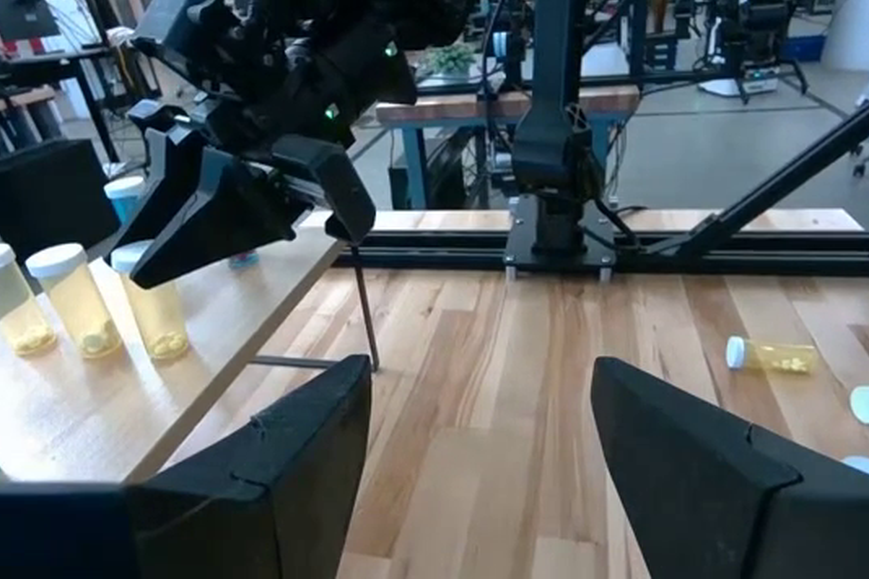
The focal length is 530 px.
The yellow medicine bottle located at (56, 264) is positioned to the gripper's left.
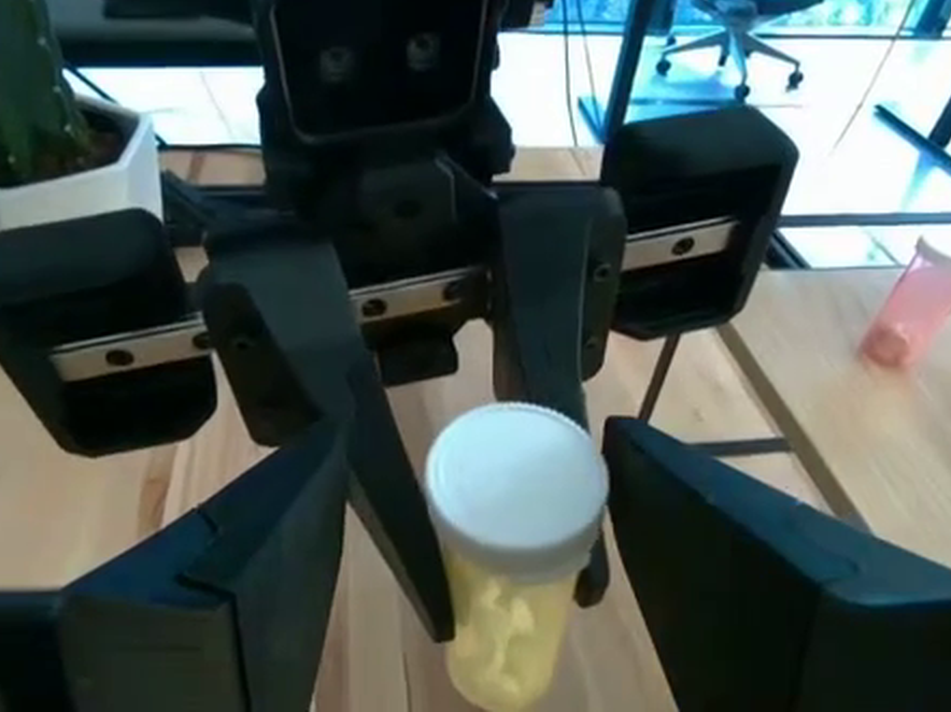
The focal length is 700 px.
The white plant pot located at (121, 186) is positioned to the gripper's left.
